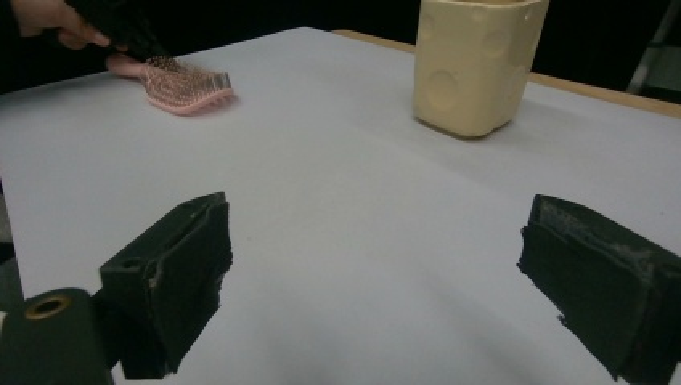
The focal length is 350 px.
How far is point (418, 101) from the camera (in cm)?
32.7
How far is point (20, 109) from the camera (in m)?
0.411
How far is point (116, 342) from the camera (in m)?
0.064
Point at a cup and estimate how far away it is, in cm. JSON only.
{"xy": [479, 34], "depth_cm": 25.7}
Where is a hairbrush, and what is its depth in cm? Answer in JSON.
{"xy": [185, 89], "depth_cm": 37.7}
